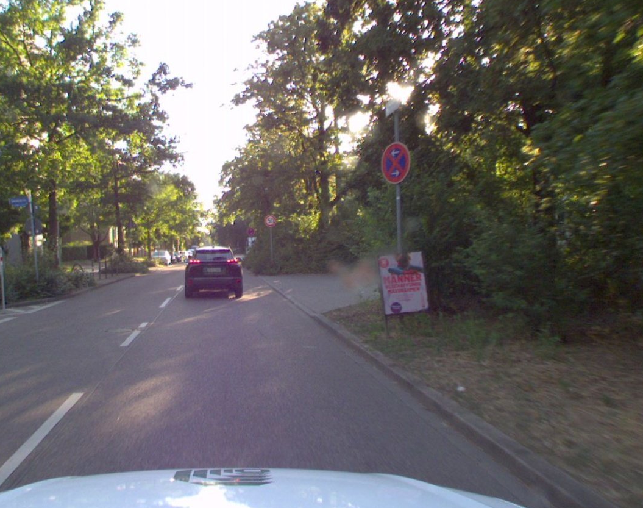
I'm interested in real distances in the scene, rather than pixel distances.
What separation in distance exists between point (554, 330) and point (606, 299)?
8.13 ft

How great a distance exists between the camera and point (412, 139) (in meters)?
11.4

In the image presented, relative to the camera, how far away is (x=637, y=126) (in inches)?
171

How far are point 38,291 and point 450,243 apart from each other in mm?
13332

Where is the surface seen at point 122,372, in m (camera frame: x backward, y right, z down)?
(-7.13, -2.55, 1.48)

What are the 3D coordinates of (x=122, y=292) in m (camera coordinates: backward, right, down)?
(-20.33, -7.29, 1.38)

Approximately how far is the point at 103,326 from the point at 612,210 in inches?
349

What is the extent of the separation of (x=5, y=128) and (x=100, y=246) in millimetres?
57184

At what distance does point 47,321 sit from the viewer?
41.4 ft

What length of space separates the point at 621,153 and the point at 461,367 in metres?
2.89

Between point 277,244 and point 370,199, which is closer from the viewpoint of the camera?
point 370,199

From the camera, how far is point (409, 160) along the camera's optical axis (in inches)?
386

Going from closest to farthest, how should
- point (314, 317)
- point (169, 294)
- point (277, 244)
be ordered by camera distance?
1. point (314, 317)
2. point (169, 294)
3. point (277, 244)

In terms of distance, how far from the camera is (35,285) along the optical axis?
17.8 meters

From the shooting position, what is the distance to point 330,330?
10.8m

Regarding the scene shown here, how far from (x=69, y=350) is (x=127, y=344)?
927 millimetres

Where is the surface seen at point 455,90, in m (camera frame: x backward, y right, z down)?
(-9.30, 1.87, -2.41)

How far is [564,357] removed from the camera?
22.8 ft

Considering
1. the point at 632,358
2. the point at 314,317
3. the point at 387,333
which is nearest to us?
the point at 632,358

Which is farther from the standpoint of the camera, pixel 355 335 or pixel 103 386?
pixel 355 335

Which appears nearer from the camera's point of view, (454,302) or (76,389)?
(76,389)

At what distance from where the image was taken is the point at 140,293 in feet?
63.5

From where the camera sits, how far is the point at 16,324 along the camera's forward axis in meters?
12.2
